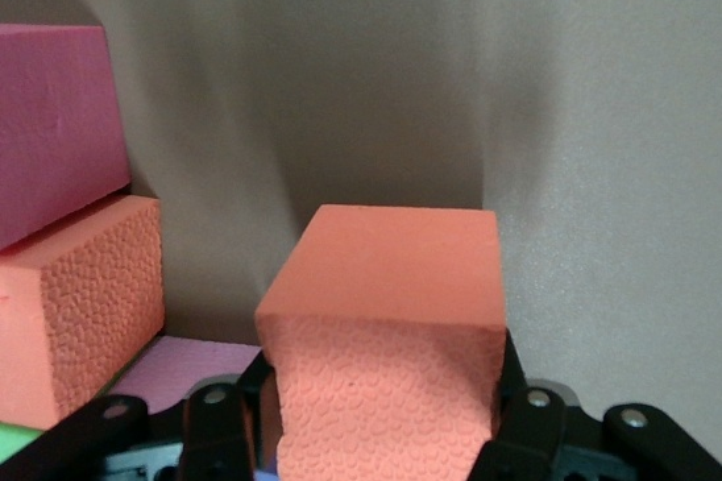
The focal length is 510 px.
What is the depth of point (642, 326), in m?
0.199
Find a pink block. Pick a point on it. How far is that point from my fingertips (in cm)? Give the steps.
Where the fingertips would meet: at (393, 366), depth ~ 16.4 cm
Pink block: at (62, 146), depth ~ 16.4 cm
Ahead = object depth - fingertip depth = 16.4 - 16.4 = 0.0 cm
Right of the fingertips ~ -10.7 cm
Down from the fingertips ~ -7.1 cm
Straight-line distance = sqrt(ahead**2 + right**2 + down**2) = sqrt(0.0**2 + (-10.7)**2 + (-7.1)**2) = 12.8 cm
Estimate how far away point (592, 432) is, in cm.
11.0
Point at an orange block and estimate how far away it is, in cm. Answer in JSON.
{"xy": [81, 282], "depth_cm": 16.2}
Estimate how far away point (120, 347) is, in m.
0.185
